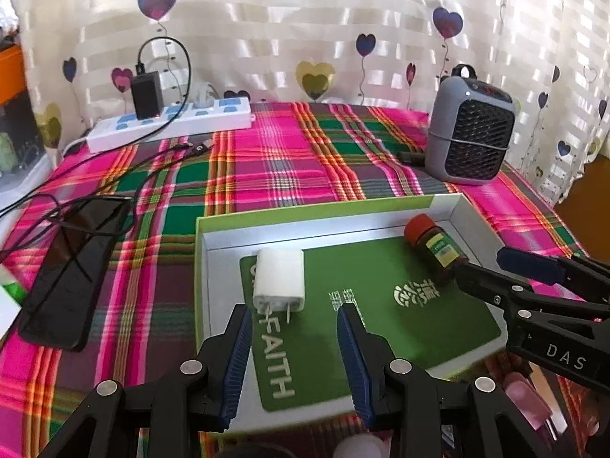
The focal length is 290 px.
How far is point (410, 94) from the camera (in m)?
0.484
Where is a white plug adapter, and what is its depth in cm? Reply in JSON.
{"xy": [280, 281], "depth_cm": 18.1}
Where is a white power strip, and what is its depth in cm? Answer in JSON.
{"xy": [171, 126], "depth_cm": 35.5}
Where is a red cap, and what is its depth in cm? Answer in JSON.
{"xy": [419, 228], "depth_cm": 21.7}
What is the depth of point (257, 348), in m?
0.168
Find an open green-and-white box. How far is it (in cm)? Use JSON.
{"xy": [321, 212], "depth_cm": 22.0}
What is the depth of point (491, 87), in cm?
23.9
